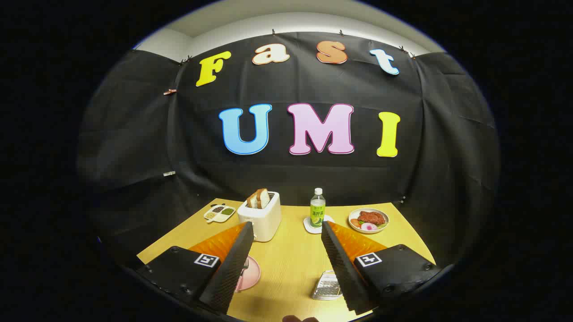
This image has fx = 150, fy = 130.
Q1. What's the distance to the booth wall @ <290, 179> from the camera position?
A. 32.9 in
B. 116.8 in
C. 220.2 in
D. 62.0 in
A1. A

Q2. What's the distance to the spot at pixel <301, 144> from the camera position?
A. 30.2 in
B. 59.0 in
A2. A

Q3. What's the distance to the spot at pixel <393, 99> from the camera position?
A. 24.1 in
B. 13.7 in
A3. A

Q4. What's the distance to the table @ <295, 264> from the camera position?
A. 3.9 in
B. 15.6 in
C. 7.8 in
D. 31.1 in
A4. B

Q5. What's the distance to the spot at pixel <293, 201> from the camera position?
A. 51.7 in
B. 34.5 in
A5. B

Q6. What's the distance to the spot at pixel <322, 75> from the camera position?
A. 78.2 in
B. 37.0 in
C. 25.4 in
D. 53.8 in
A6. C

